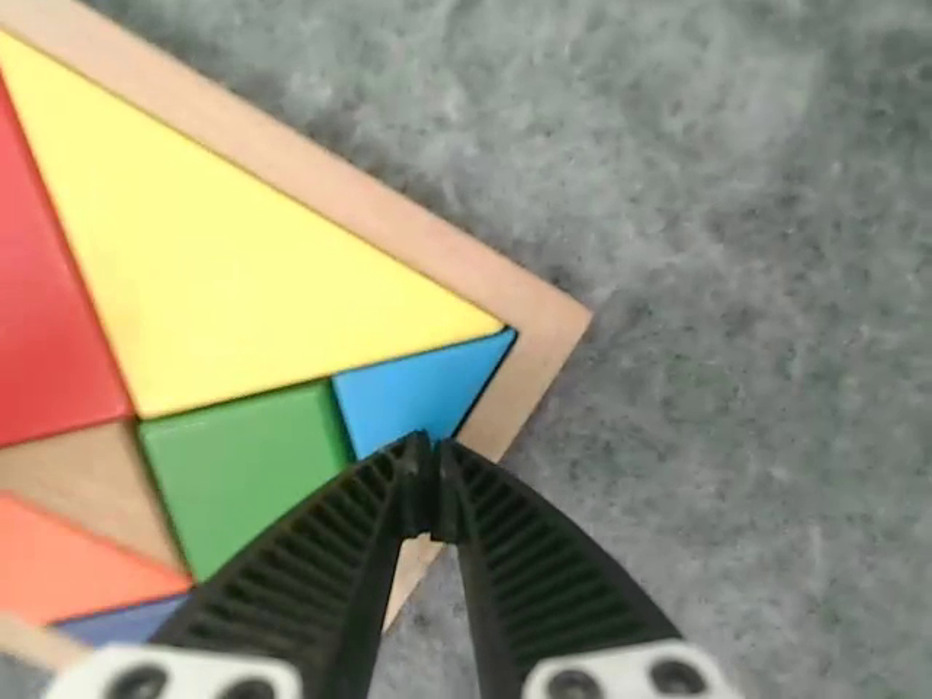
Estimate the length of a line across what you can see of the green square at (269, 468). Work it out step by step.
Actual size ≈ 3.8 cm
Opposite edges: (165, 504), (347, 443)
Apparent size = √((347 - 165)² + (504 - 443)²) = 192 px
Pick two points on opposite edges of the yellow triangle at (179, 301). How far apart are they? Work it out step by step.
Actual size ≈ 4.7 cm
Opposite edges: (130, 386), (253, 176)
Apparent size = √((253 - 130)² + (386 - 176)²) = 243 px
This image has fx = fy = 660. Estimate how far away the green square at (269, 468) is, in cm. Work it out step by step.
Depth = focal length · actual size / apparent size = 660 · 3.8 / 192 = 13.1 cm
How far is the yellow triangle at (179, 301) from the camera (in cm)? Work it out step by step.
Depth = focal length · actual size / apparent size = 660 · 4.7 / 243 = 12.8 cm
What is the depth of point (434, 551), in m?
0.14
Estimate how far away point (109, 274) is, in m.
0.12
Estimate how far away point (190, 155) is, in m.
0.12
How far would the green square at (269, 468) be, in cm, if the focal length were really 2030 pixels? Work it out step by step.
Depth = focal length · actual size / apparent size = 2030 · 3.8 / 192 = 40.2 cm
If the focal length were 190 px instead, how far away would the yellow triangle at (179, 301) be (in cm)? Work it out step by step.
Depth = focal length · actual size / apparent size = 190 · 4.7 / 243 = 3.7 cm
